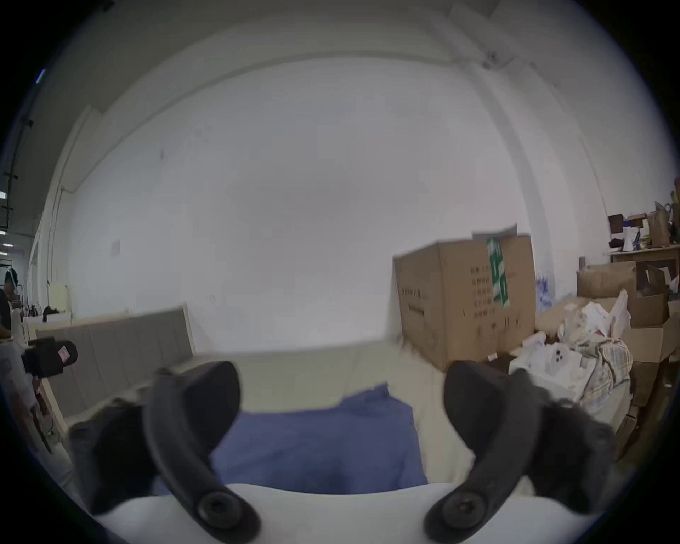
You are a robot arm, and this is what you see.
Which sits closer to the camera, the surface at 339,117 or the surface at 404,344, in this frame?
The surface at 404,344
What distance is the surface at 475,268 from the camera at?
About 0.64 m
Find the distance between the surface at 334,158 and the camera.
About 1.27 m
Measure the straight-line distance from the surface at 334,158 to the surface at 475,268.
About 1.14 m
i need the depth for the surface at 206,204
About 1.24 m
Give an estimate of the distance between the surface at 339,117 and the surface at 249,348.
About 1.84 m
